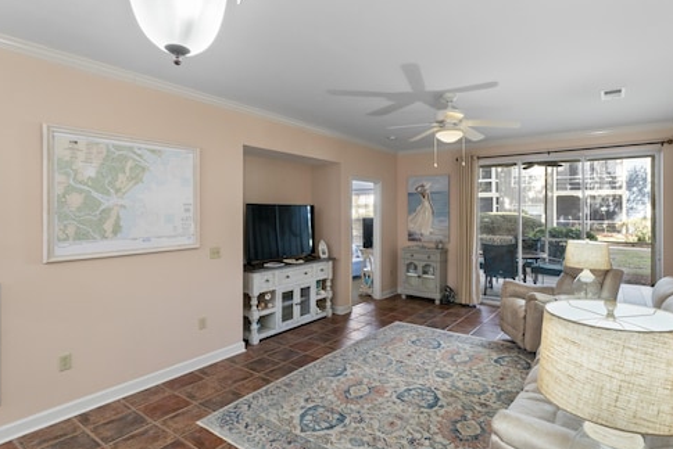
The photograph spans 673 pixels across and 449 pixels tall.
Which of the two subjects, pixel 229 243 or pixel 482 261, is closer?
pixel 229 243

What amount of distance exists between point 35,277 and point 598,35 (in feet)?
13.4

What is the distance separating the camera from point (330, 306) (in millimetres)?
5382

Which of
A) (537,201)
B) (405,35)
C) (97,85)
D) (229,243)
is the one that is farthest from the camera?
(537,201)

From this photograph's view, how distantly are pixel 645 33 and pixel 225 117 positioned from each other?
3470mm

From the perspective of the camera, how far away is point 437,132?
3407 millimetres

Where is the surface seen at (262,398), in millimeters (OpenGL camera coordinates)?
(-572, -1378, -2974)

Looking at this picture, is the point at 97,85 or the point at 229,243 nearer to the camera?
the point at 97,85

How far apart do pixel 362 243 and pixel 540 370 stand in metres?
6.80

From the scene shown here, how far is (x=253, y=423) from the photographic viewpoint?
264 centimetres

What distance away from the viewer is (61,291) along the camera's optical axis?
2810 millimetres

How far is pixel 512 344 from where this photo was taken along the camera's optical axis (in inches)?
157

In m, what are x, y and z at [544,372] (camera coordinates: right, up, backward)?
(0.58, -0.41, -1.00)

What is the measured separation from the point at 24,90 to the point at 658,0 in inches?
154

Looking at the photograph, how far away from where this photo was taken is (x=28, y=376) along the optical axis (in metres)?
2.66

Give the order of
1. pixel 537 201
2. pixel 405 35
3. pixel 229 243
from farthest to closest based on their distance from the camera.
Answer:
pixel 537 201
pixel 229 243
pixel 405 35

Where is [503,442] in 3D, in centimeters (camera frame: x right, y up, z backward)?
(70, -92, -151)

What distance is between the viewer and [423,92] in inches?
133

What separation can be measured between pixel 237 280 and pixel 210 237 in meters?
0.57

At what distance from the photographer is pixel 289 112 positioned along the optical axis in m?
4.20

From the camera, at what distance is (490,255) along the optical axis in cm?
586

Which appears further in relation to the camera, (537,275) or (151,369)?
(537,275)

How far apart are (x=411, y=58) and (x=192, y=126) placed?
211 centimetres
